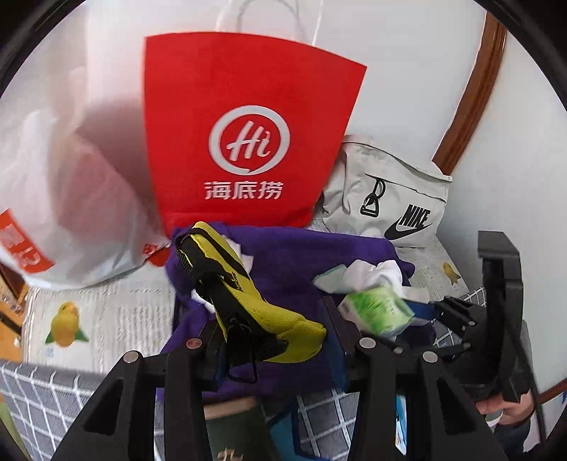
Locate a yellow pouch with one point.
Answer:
(248, 294)

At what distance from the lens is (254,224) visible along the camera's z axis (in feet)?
1.02

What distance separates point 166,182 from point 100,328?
201 millimetres

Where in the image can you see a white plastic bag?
(71, 199)

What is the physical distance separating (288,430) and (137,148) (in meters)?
0.42

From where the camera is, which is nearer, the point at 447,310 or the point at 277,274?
the point at 447,310

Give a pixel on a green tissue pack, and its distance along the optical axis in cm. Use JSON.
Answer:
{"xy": [379, 309], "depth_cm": 19.3}

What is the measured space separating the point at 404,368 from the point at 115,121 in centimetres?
39.4

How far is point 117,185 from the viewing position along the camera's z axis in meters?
0.19

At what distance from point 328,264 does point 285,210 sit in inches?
4.06

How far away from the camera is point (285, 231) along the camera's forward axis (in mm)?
311

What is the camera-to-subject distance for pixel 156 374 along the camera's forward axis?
61 millimetres

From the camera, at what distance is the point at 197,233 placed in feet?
0.37

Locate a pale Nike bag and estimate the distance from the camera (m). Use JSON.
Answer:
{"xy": [393, 199], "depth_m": 0.327}

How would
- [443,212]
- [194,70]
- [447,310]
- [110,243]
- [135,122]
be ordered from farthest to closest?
[443,212] → [135,122] → [110,243] → [447,310] → [194,70]

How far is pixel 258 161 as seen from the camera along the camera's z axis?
0.23m

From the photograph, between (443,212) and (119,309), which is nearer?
(119,309)

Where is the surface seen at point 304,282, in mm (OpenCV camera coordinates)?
(33, 48, 292)

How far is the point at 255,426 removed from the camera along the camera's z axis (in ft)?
0.43

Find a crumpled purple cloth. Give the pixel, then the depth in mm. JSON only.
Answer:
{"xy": [294, 255], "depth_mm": 317}

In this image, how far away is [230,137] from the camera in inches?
7.96

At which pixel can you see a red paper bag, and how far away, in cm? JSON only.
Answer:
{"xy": [248, 124], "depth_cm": 19.5}

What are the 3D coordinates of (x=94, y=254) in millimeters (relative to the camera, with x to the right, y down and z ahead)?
(-206, 9, 176)
